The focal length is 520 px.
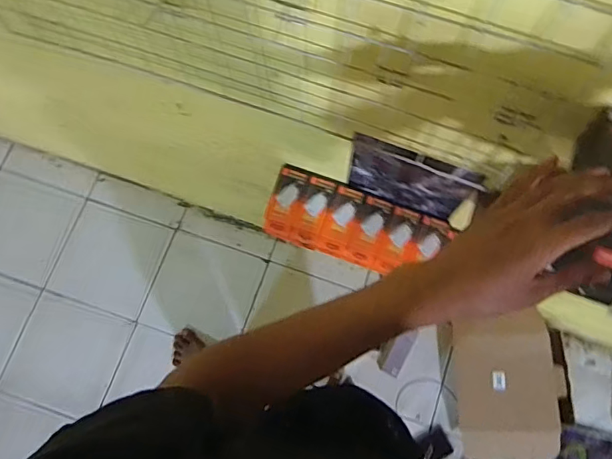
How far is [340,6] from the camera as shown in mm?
515

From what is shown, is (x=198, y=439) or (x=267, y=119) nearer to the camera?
(x=198, y=439)

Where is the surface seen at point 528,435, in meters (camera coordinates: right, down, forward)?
(0.580, 0.537, 1.325)

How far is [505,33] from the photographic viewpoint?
1.531 feet

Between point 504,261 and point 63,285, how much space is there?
1479mm

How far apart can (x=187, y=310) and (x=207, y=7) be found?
1.123 metres

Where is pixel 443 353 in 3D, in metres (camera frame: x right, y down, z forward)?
(0.396, 0.356, 1.471)

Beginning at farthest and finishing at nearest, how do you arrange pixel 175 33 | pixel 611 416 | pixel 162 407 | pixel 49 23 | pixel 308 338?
pixel 611 416 → pixel 49 23 → pixel 175 33 → pixel 308 338 → pixel 162 407

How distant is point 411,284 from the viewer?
1.412 ft

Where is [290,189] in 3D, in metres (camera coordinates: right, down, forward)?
(-0.028, -0.076, 0.970)

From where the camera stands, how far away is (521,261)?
15.51 inches

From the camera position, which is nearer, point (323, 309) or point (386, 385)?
point (323, 309)

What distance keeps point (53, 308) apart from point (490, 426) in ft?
4.224

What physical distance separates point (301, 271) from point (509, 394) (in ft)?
2.188

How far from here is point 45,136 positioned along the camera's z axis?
4.658ft

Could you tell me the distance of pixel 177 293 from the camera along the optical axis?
5.164 ft

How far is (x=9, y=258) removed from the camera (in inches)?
62.94

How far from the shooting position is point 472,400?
1412mm

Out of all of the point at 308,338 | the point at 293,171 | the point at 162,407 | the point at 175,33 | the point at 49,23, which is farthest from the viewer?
the point at 293,171

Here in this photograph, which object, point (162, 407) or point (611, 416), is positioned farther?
point (611, 416)

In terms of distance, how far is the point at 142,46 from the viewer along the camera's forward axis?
2.351ft

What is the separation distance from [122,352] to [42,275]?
1.111ft

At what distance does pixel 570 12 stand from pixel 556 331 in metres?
1.197
